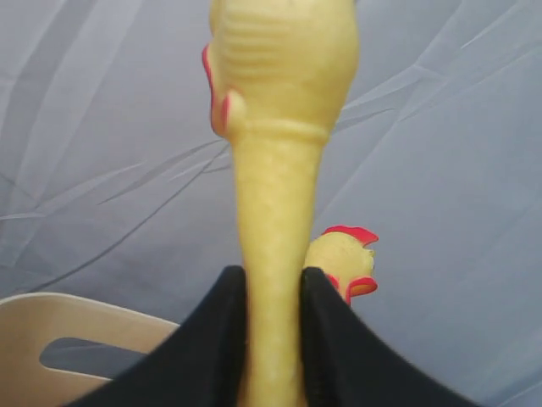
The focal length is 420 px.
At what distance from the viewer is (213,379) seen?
66 millimetres

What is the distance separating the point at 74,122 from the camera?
1.198 ft

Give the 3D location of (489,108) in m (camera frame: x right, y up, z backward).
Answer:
(0.237, 0.081, -0.455)

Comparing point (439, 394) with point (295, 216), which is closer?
point (439, 394)

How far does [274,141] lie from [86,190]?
0.339 meters

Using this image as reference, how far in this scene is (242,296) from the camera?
9.9cm

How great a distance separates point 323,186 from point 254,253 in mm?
351

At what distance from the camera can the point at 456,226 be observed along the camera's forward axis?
52.7cm

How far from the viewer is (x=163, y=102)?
370mm

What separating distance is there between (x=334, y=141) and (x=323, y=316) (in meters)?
0.351

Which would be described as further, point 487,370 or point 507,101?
point 487,370

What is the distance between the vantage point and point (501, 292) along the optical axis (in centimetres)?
61.0

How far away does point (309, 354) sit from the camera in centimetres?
9.4

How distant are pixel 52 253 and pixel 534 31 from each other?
531 millimetres

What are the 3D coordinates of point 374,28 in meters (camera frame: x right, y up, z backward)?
(0.094, 0.140, -0.379)

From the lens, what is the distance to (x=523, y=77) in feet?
1.464

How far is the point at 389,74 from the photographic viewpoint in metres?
0.404

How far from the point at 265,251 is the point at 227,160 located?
0.310m

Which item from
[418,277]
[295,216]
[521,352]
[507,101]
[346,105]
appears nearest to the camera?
[295,216]

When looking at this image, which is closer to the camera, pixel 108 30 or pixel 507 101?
pixel 108 30

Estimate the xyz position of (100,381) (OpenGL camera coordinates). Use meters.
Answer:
(-0.107, -0.124, -0.265)

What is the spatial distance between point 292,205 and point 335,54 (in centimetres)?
3.8

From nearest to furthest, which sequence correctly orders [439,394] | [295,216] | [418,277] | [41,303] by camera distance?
1. [439,394]
2. [295,216]
3. [41,303]
4. [418,277]
